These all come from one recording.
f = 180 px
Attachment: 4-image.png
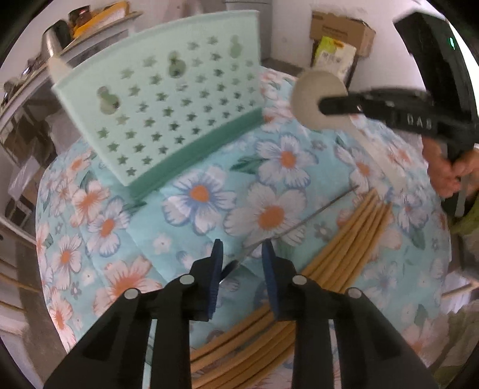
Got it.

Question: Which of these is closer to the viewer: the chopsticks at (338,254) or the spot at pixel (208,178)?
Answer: chopsticks at (338,254)

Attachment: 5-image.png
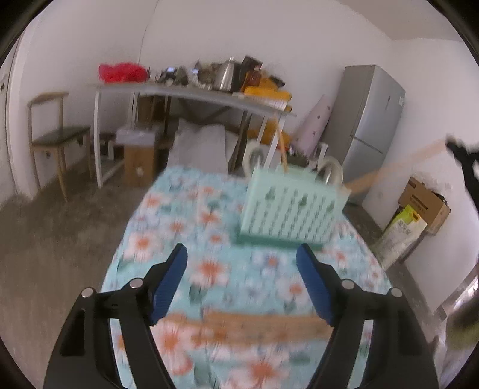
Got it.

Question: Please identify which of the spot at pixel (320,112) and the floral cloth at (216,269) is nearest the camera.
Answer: floral cloth at (216,269)

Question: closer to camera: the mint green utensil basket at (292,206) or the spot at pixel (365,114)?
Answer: mint green utensil basket at (292,206)

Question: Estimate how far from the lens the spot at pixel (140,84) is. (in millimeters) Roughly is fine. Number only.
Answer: 697

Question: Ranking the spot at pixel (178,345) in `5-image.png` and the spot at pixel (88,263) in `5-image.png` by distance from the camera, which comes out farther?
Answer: spot at pixel (88,263) in `5-image.png`

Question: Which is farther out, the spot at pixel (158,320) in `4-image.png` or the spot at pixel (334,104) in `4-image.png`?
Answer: spot at pixel (334,104) in `4-image.png`

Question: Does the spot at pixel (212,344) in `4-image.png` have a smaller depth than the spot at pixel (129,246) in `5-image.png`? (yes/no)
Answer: yes

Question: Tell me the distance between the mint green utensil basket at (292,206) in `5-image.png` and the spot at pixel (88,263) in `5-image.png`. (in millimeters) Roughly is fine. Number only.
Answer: 874

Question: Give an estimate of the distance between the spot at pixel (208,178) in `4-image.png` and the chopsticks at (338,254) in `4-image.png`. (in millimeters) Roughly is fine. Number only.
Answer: 122

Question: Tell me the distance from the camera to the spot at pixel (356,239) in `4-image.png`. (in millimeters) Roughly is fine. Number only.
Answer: 126

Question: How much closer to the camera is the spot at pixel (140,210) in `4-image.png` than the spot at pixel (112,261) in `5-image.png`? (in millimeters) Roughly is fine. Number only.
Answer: 62

